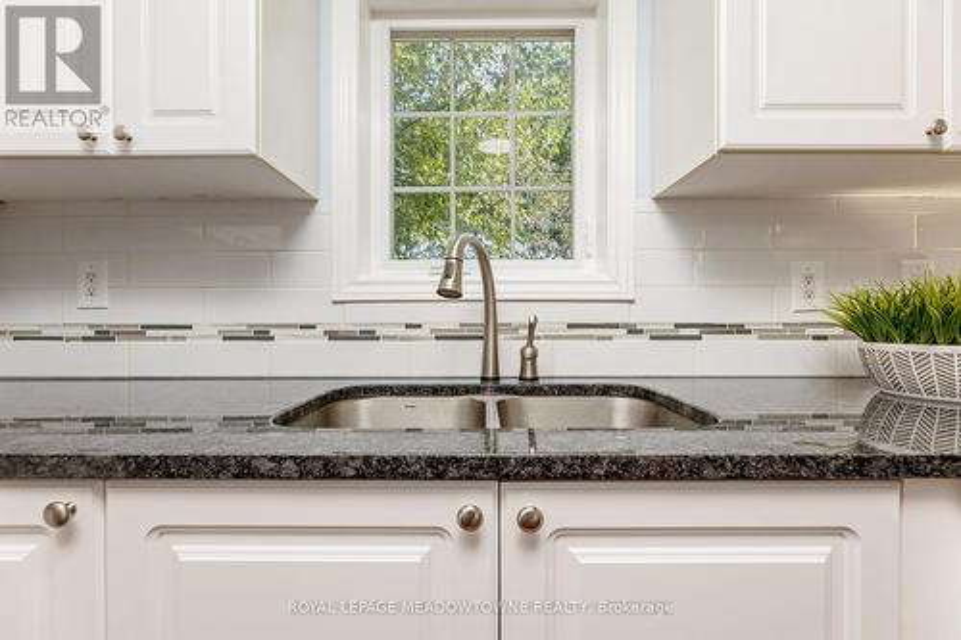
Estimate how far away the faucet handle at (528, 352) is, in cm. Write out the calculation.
Edges: (531, 315), (531, 381)
True span ≈ 14.5 cm
Apparent span = 381 - 315 = 66 px
Focal length ≈ 650 px
Depth = focal length · true span / apparent span = 650 · 14.5 / 66 = 142.8 cm
